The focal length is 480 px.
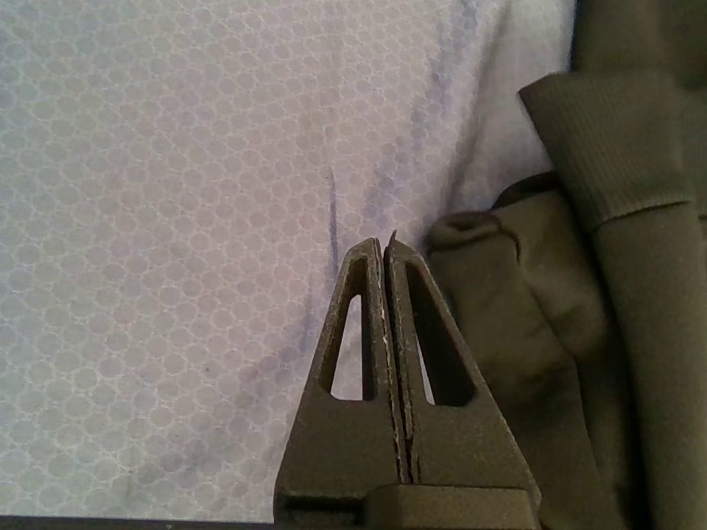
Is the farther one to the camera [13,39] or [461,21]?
[461,21]

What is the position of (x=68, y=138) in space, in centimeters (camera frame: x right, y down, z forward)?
(-10.3, -4.5, 16.7)

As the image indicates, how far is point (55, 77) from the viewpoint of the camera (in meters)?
0.17

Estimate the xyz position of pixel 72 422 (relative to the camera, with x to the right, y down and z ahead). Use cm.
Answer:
(-9.2, 5.1, 15.1)

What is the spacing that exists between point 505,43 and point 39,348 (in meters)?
0.25

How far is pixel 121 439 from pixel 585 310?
167mm

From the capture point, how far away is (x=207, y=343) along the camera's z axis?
0.17 meters

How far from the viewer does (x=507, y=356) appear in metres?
0.17

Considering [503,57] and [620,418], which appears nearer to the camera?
[620,418]

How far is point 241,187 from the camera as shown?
183mm

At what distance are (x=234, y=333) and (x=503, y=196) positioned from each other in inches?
5.11

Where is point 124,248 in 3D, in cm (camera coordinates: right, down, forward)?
(-8.1, -0.6, 16.6)

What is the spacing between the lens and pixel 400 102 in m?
0.21

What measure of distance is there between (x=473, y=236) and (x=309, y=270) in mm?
64

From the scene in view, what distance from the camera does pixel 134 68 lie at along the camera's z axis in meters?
0.18

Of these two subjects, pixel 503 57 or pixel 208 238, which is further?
pixel 503 57

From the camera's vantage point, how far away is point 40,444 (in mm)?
147

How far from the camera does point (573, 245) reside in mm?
180

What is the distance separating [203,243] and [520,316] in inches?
4.71

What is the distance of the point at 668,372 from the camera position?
0.16m

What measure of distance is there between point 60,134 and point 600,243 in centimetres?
19.8
